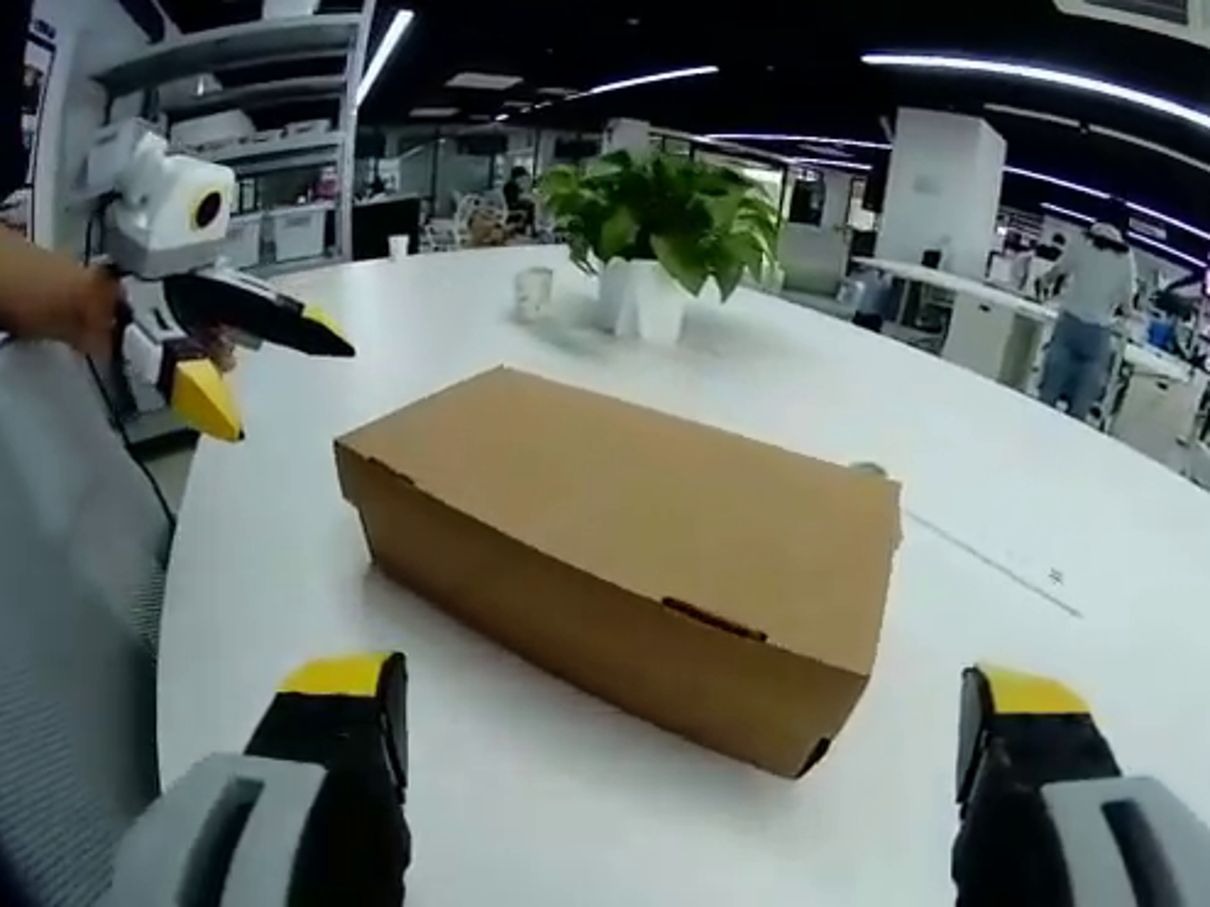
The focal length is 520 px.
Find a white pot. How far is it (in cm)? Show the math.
Pixel: (641, 294)
Edge pixels: (600, 299), (686, 305)
Size in the image = √((686 - 600)² + (305 - 299)²) = 86 px
Real size ≈ 13.5 cm
Distance = focal length × real size / size in the image = 520 × 13.5 / 86 = 81.6 cm
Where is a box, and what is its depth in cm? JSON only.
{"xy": [685, 568], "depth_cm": 20.0}
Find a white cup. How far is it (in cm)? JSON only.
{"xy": [531, 287], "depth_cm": 82.2}
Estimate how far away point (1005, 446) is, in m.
0.59
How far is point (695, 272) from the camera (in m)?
0.71
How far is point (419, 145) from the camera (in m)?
5.27
